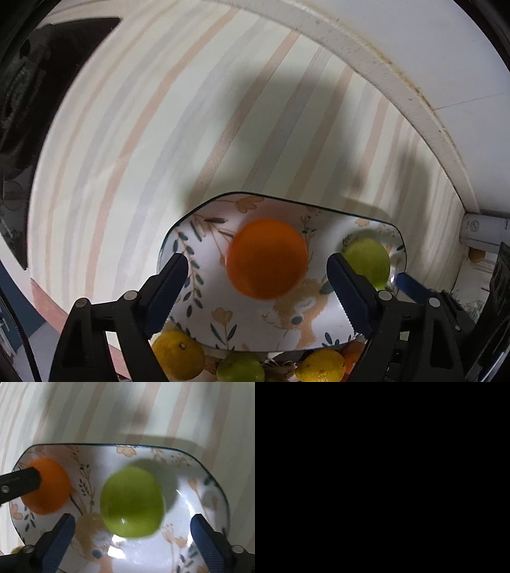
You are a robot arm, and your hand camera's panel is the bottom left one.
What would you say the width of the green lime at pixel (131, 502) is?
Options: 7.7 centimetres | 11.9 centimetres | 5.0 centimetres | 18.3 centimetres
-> 5.0 centimetres
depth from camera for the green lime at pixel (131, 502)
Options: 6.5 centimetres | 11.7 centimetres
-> 11.7 centimetres
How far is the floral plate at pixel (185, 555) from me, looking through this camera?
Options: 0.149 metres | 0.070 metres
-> 0.149 metres
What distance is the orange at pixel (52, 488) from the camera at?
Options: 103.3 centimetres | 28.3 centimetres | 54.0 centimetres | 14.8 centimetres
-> 14.8 centimetres
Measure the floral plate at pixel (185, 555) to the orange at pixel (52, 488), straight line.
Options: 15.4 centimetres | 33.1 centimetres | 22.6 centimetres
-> 15.4 centimetres
